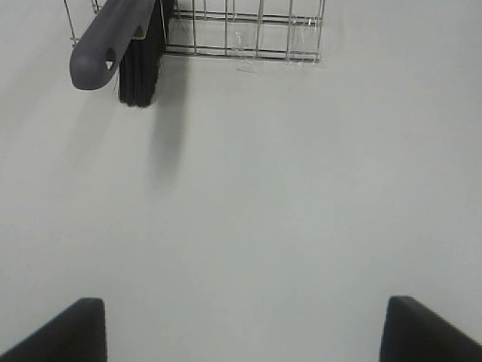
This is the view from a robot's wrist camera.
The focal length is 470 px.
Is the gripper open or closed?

The gripper looks open, with its two dark fingertips far apart at the bottom corners.

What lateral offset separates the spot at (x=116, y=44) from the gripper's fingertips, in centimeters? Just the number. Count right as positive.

-9.1

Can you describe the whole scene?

A mostly bare, pale, smooth surface fills the view, with two dark gripper tips in the lower corners. At the top edge there is a metal wire rack or basket, and to the left of it a dark, rounded, handle-like object beside a black upright part.

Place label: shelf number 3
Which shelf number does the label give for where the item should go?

Shelf number 3

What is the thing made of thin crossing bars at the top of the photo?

A wire rack or basket

